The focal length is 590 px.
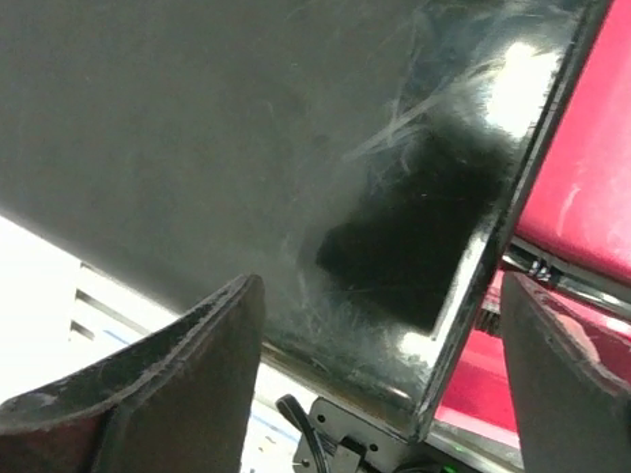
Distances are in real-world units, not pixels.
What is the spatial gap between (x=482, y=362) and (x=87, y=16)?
168 millimetres

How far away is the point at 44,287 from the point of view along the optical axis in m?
0.457

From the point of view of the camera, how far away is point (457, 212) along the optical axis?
0.476ft

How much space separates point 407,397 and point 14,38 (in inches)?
6.54

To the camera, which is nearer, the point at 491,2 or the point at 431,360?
the point at 491,2

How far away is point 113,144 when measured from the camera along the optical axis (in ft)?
0.621

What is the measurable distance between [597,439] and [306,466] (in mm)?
370

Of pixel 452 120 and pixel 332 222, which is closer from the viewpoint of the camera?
pixel 452 120

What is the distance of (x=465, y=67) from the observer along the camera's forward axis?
13.6 cm

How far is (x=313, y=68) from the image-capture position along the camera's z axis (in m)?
0.153

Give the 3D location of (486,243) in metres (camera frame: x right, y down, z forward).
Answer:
(0.043, 0.002, 0.144)

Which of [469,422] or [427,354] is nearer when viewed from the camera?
[427,354]

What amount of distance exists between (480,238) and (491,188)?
1.3 cm

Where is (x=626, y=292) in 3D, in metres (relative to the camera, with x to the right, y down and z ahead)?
(0.100, 0.018, 0.178)

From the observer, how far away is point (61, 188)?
20.5 centimetres

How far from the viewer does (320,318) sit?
17.1 centimetres

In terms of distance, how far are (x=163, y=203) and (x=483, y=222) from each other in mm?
98

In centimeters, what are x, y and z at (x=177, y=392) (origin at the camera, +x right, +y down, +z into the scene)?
(-2.0, 2.3, 9.2)

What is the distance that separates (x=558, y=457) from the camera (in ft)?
0.315

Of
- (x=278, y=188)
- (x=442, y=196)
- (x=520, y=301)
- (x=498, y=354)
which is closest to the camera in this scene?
(x=520, y=301)

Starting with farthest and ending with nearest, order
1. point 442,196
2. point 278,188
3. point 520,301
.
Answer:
point 278,188
point 442,196
point 520,301

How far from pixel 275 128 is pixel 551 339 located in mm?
95

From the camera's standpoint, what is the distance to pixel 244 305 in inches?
5.16
